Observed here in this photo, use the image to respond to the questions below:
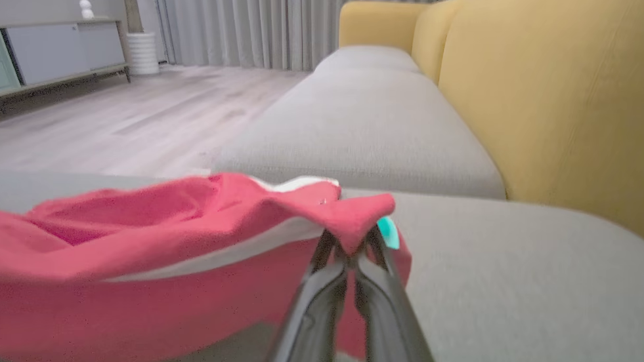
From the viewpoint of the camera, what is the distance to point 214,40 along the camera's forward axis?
3590 millimetres

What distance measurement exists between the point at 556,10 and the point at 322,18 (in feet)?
10.337

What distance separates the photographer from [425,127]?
0.712 metres

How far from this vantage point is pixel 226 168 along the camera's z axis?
61.3cm

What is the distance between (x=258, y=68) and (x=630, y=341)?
3761mm

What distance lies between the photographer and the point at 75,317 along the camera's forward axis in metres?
0.165

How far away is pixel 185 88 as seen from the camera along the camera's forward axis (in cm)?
268.5

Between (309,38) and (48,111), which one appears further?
(309,38)

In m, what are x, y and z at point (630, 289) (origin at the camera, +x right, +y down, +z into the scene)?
(0.282, 0.099, 0.263)

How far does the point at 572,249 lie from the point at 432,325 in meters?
0.209

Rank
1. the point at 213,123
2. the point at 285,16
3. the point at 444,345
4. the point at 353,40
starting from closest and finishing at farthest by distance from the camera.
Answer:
1. the point at 444,345
2. the point at 213,123
3. the point at 353,40
4. the point at 285,16

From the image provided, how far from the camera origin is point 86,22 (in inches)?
92.75

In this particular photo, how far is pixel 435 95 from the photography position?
1023 millimetres

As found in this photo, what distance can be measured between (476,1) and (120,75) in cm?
305.1

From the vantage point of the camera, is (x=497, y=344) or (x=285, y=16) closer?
(x=497, y=344)

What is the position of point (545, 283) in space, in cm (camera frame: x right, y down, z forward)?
(19.7, 9.0, 26.4)

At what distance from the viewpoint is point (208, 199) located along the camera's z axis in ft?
1.025

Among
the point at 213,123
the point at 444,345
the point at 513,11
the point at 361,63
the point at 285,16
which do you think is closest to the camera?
the point at 444,345

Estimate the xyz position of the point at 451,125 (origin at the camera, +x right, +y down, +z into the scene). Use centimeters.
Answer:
(30.6, -13.1, 75.0)

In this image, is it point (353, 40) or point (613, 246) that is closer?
point (613, 246)

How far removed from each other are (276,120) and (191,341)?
23.63 inches

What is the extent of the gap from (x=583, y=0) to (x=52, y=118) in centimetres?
245.0

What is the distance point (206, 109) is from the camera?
7.015 ft
